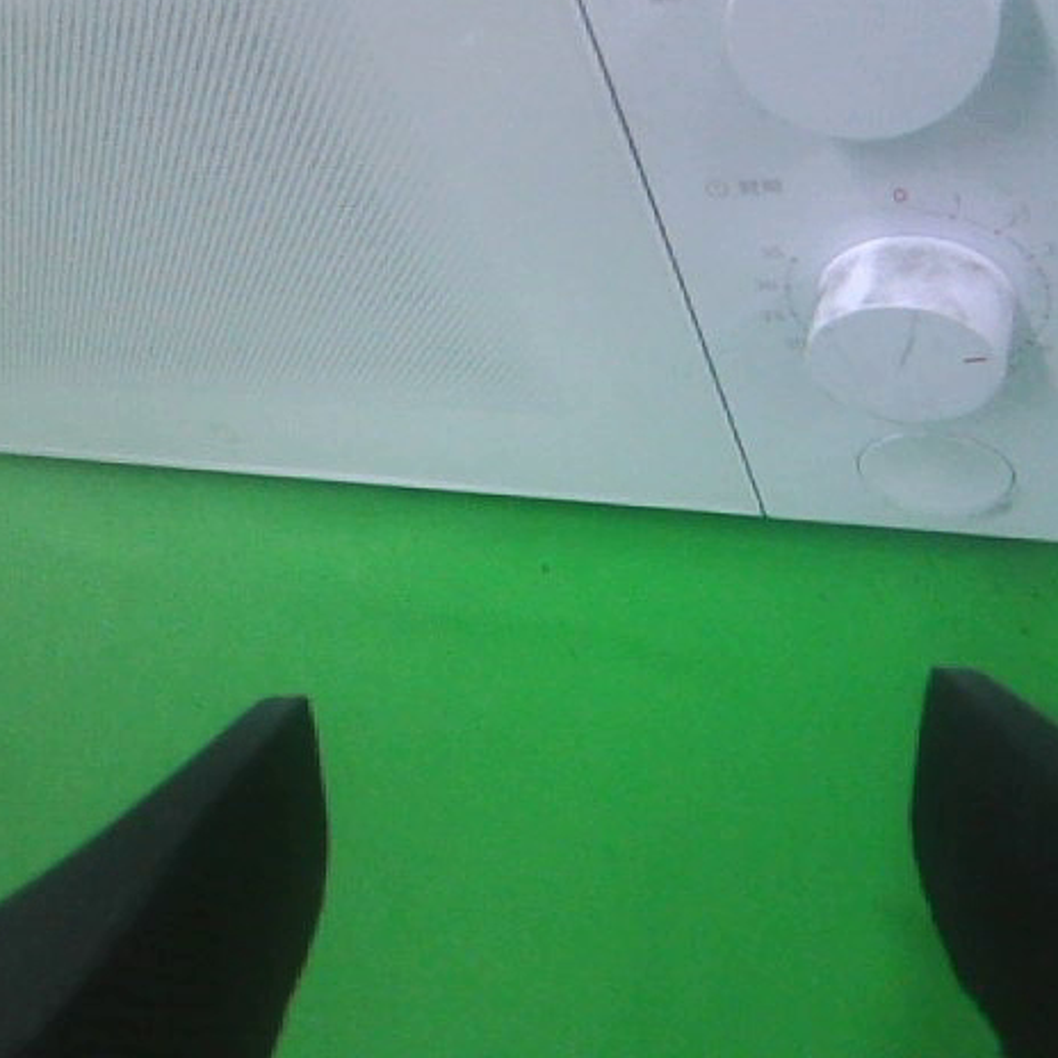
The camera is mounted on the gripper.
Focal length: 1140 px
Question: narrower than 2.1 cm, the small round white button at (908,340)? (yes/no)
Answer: no

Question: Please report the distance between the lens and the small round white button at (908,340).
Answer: 21.0 cm

